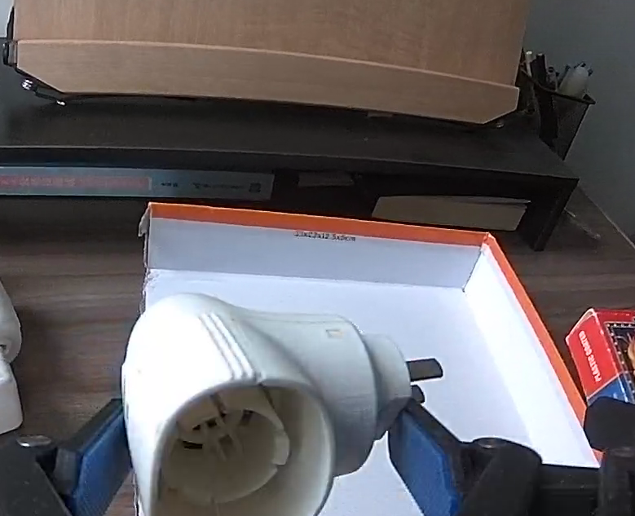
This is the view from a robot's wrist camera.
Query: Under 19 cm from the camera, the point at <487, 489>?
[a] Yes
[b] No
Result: a
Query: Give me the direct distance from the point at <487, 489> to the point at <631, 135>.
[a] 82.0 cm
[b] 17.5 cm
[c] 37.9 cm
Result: a
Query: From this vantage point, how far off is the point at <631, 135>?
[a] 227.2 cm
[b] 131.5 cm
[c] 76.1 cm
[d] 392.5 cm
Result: c
